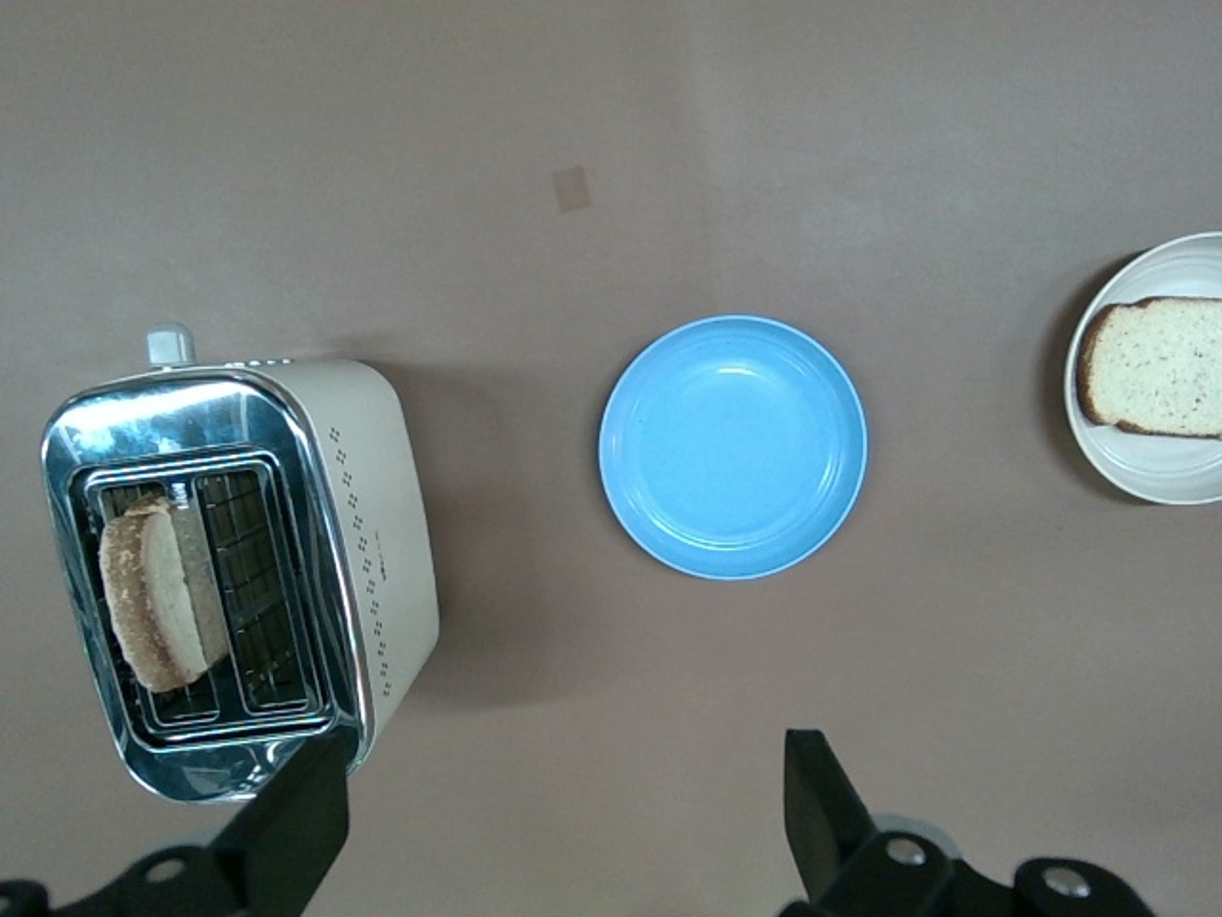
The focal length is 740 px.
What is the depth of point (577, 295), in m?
0.56
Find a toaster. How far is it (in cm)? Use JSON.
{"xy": [287, 453], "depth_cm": 39.1}
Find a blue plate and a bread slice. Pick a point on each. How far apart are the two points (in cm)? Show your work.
Blue plate: pixel (732, 440), depth: about 56.5 cm
Bread slice: pixel (1152, 352), depth: about 54.4 cm
Difference across the image: about 31.7 cm
Depth difference = 56.5 - 54.4 = 2.1 cm
Distance = sqrt(difference across the image^2 + depth difference^2) = sqrt(31.7^2 + 2.1^2) = 31.8 cm
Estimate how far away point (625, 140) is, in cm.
53.6
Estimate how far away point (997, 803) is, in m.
0.62
